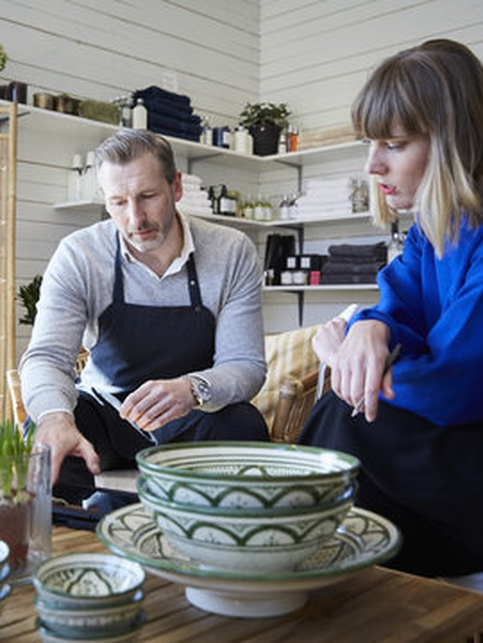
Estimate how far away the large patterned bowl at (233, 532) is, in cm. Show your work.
Endpoints: (140, 500), (352, 507)
Actual size: about 19.7 cm
Size in pixels = sqrt((352 - 140)^2 + (507 - 500)^2) = 212 px
Focal length: about 730 px
Depth = focal length * actual size / size in pixels = 730 * 19.7 / 212 = 67.8 cm
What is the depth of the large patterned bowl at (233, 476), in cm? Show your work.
Endpoints: (138, 476), (356, 476)
Actual size: about 20.6 cm
Size in pixels = 356 - 138 = 218 px
Depth = focal length * actual size / size in pixels = 730 * 20.6 / 218 = 69.0 cm
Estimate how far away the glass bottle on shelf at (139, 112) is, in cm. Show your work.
Endpoints: (140, 99), (140, 129)
Actual size: about 17.9 cm
Size in pixels = 129 - 99 = 30 px
Depth = focal length * actual size / size in pixels = 730 * 17.9 / 30 = 435.6 cm
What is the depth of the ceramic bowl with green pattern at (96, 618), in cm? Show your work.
Endpoints: (35, 621), (144, 613)
Actual size: about 9.0 cm
Size in pixels = sqrt((144 - 35)^2 + (621 - 613)^2) = 109 px
Depth = focal length * actual size / size in pixels = 730 * 9.0 / 109 = 60.3 cm
